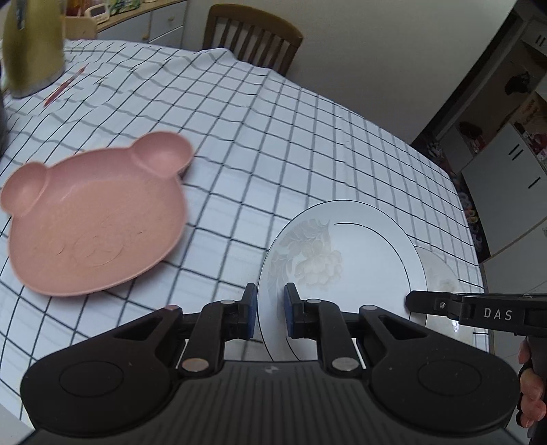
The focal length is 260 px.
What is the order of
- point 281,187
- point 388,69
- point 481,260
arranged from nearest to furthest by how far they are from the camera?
point 281,187
point 388,69
point 481,260

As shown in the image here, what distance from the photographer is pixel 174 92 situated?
361 millimetres

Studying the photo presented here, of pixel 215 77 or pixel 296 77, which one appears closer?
pixel 215 77

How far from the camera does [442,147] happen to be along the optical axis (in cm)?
236.9

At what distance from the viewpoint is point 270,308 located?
0.507 ft

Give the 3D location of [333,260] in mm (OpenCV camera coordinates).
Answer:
(46, 24, 184)

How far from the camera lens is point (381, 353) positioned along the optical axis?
0.218 ft

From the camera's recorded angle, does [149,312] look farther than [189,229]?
No

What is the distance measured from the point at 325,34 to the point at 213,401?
3.927 feet

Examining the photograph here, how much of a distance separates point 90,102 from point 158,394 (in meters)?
0.431

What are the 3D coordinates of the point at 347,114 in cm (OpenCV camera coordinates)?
(16.2, -24.1, 48.9)

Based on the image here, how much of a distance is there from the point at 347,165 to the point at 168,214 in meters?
0.288

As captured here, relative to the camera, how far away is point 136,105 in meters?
0.320

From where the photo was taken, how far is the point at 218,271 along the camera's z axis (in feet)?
0.790

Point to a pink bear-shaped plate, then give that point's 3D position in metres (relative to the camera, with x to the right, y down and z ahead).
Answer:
[92, 219], at (-0.183, -0.009, 0.217)

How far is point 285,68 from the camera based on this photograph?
88.3 centimetres

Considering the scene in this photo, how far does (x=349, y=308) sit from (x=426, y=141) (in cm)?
294.6

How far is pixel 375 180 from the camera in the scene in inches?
15.71
